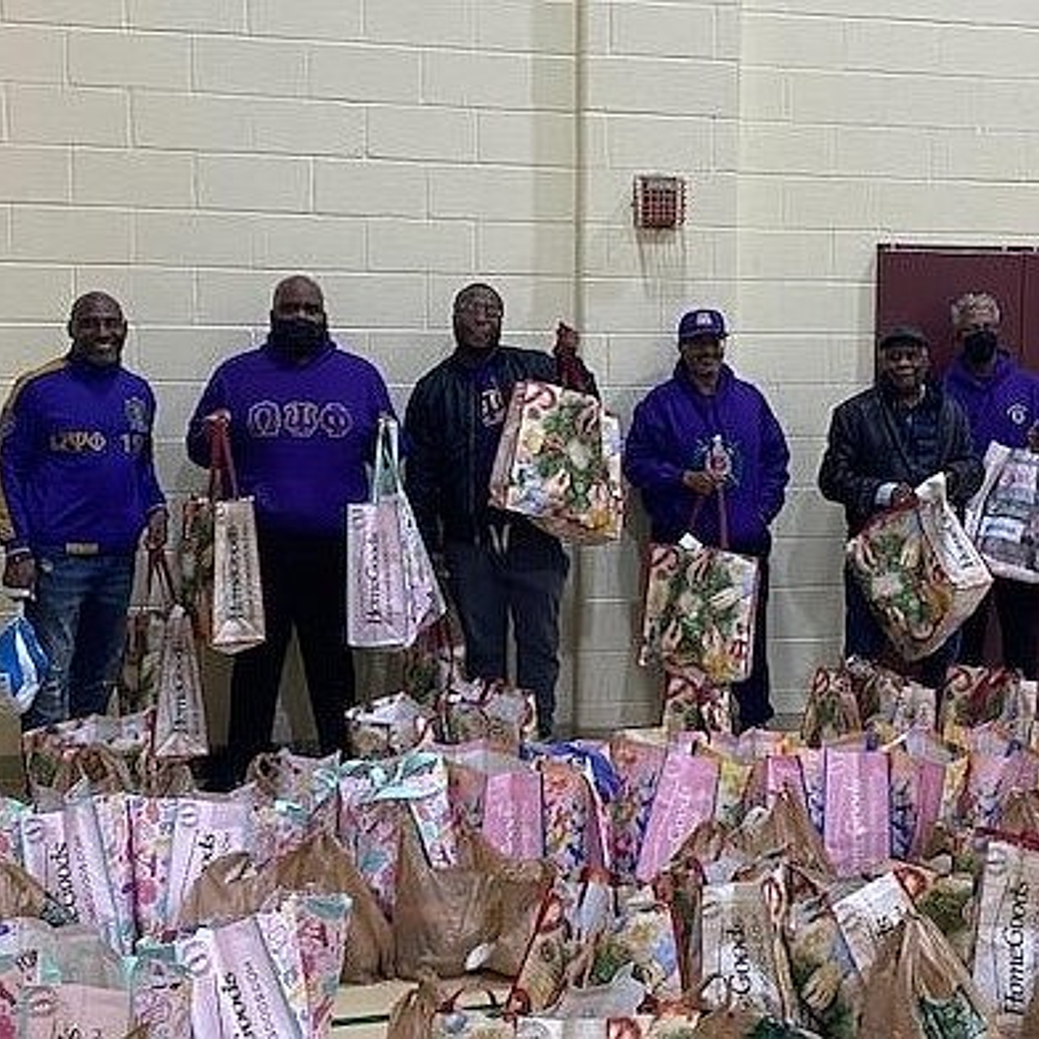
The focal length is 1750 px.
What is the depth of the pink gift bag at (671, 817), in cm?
303.5
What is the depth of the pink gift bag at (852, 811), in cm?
297.7
